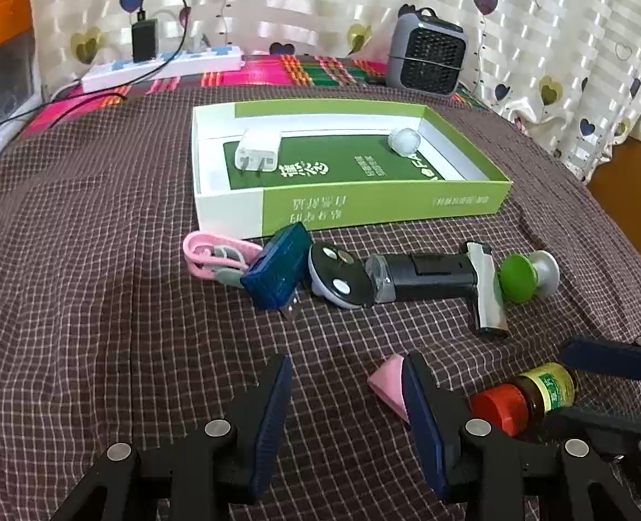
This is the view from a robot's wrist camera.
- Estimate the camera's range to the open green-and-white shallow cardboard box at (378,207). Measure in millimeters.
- approximately 218 mm
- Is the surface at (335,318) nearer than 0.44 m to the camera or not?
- yes
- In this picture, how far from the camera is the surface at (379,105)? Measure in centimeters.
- approximately 31.7 cm
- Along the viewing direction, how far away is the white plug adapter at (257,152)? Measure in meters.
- approximately 0.244 m
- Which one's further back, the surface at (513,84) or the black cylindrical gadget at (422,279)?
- the surface at (513,84)
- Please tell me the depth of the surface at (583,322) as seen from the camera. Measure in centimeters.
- approximately 19.4 cm
